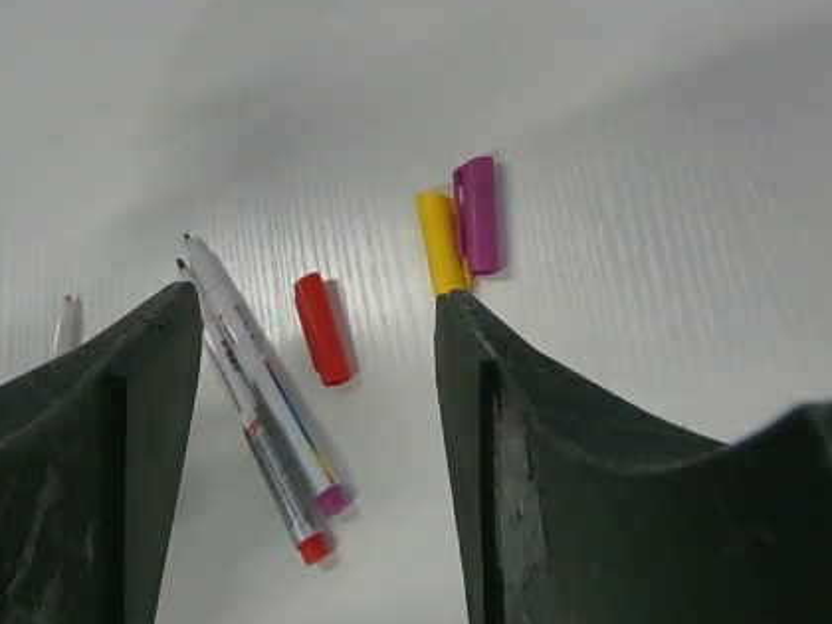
[request] Turn the photo upside down with a half-turn. Is the magenta cap at 476,175 then to the left or right of the red cap at 317,317?
[reply] left
[request] If the picture were flipped upside down, would the red cap at 317,317 be above the yellow cap at 440,212?
[reply] yes
[request] Suppose the picture is mirrored top-to-bottom. Is the magenta cap at 476,175 then to the left or right of the red cap at 317,317?
[reply] right
[request] If paint floods the photo upward from the bottom, does the red cap at 317,317 stay clear of it longer than the magenta cap at 476,175?
[reply] no
